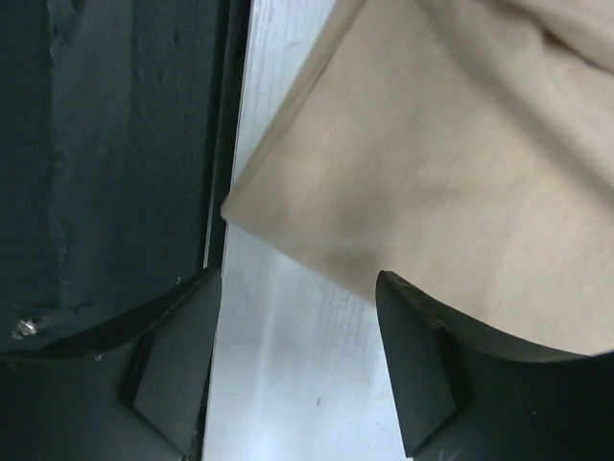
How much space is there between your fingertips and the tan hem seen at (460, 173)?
Around 3.0 inches to the tan hem seen at (460, 173).
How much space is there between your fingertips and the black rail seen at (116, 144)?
Around 3.5 inches to the black rail seen at (116, 144).
